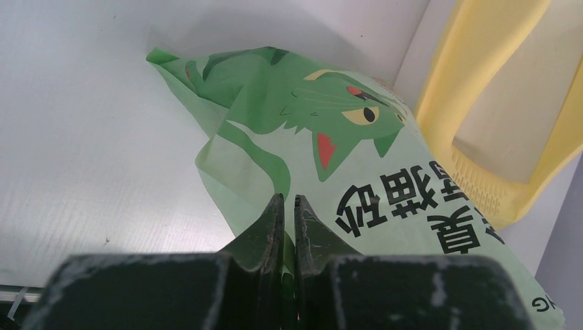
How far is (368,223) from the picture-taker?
6.19 inches

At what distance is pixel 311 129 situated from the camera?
179 millimetres

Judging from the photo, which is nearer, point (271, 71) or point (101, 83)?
point (271, 71)

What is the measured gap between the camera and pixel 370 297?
0.102 ft

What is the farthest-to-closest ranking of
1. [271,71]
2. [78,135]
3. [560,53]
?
[560,53], [78,135], [271,71]

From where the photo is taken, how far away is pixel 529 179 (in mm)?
395

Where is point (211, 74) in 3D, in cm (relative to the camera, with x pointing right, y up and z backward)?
(-6.3, 7.1, -22.8)

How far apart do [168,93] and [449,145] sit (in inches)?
11.42

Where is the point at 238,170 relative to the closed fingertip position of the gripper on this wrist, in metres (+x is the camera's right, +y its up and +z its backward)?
(-0.031, 0.015, -0.026)

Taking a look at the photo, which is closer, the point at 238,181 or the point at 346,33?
the point at 238,181

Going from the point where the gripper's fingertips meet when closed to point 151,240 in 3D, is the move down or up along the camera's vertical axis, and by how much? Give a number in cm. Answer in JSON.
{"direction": "down", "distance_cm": 5.4}

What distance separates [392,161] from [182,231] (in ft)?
0.728

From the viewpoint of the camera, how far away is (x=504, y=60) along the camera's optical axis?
273mm

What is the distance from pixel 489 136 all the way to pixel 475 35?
0.262 meters

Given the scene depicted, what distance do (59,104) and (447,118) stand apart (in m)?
0.349

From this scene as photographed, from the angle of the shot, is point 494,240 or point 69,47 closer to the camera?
point 494,240

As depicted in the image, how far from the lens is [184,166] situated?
28.5 cm

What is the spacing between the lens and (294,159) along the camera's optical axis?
17.3 cm

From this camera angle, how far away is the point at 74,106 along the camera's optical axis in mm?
237

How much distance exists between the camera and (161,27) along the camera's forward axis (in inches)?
10.00

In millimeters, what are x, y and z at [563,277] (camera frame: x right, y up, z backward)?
(637, -262, -690)

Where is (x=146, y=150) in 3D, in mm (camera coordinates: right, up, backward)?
(-133, 14, -267)

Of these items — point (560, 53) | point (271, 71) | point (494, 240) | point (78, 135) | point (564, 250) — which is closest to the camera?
point (494, 240)

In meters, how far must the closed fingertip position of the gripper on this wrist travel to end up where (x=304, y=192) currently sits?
0.017

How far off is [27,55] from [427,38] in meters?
0.423

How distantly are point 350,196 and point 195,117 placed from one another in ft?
0.569

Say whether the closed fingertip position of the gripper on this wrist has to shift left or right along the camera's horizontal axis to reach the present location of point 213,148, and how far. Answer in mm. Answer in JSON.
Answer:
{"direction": "left", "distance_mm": 48}
